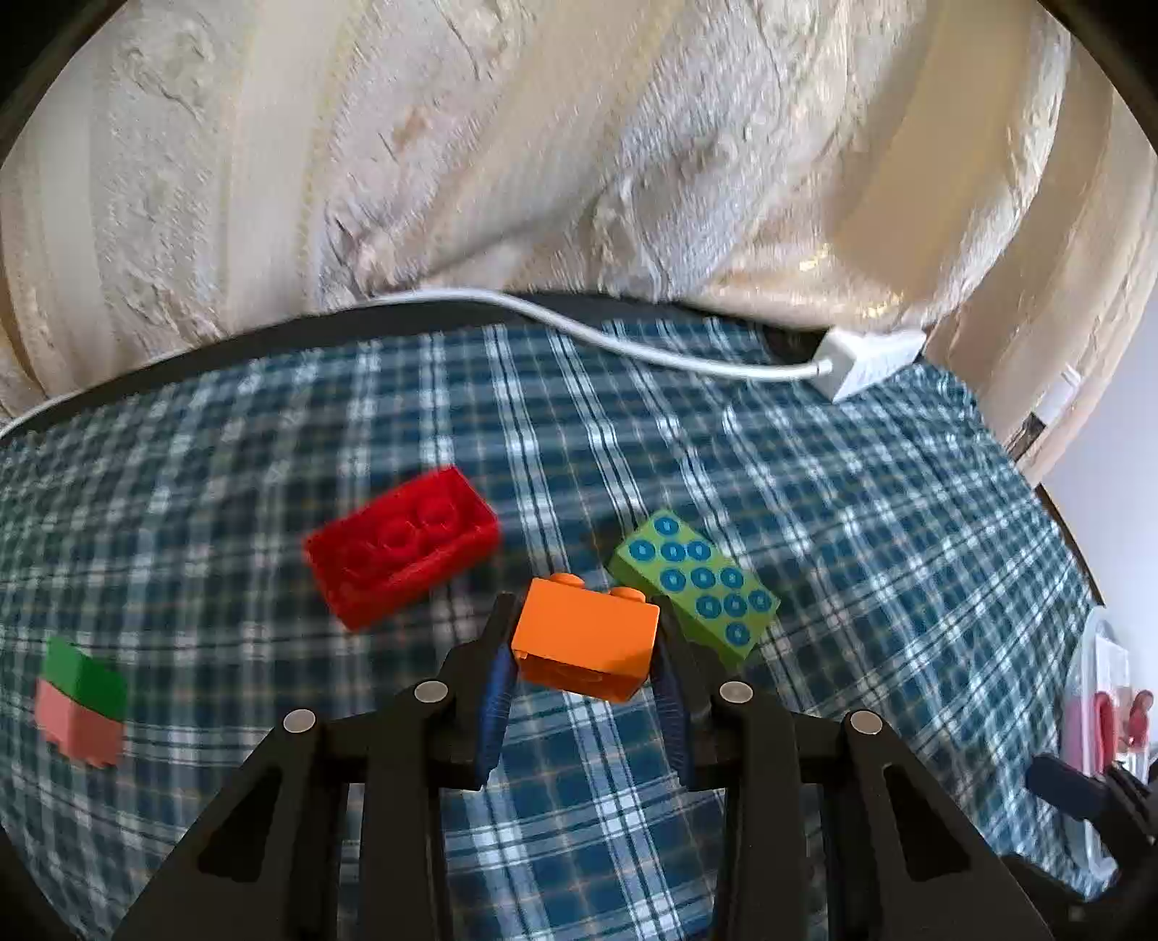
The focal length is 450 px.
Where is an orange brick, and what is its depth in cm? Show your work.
Position in the image: (585, 641)
Edge pixels: (520, 619), (651, 655)
Span in pixels = √((651 − 520)² + (655 − 619)²) = 136 px
Real span ≈ 3.0 cm
Distance = focal length × real span / span in pixels = 450 × 3.0 / 136 = 9.9 cm
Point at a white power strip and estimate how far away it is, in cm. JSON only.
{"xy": [862, 360], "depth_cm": 24.3}
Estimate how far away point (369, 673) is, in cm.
12.6
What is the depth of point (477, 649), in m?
0.088
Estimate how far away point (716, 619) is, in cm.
14.2
